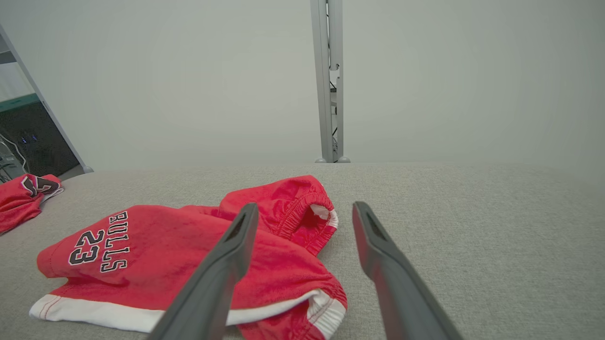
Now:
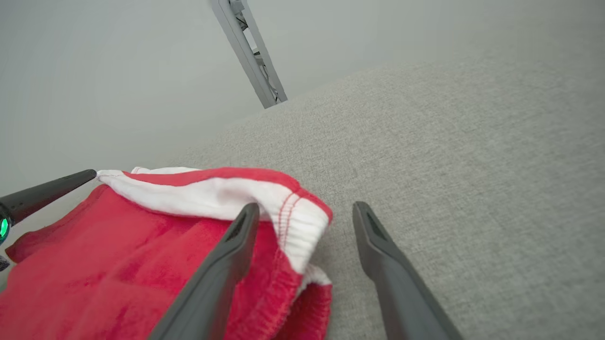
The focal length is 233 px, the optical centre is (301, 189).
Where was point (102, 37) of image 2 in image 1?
[223, 59]
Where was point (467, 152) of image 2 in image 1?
[483, 262]
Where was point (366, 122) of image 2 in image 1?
[420, 214]
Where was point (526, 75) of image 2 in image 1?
[536, 223]
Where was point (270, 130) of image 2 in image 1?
[345, 189]
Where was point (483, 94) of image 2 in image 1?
[503, 226]
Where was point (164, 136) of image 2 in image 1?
[232, 145]
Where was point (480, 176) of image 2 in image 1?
[487, 280]
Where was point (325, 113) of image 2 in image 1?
[390, 194]
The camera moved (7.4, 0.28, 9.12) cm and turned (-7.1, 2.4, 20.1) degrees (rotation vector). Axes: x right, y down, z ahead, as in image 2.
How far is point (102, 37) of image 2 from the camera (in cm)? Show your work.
Match in image 1: (223, 59)
Lens distortion: too large to triangulate
Depth: about 48.7 cm
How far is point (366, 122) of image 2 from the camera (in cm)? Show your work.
Match in image 1: (420, 214)
Lens distortion: small
Without the rotation = (420, 214) rotated by (7.1, -2.4, -20.1) degrees = (405, 145)
Parallax in x = 405 - 366 = 39 px
Pixels from centre = 405 - 301 = 104 px
Depth = (focal length * move right - pixels from centre * move ahead) / parallax = (233 * 7.4 - 104 * 9.12) / 39 = (1724.2 - 948.48) / 39 = 775.72 / 39 = 19.9 cm
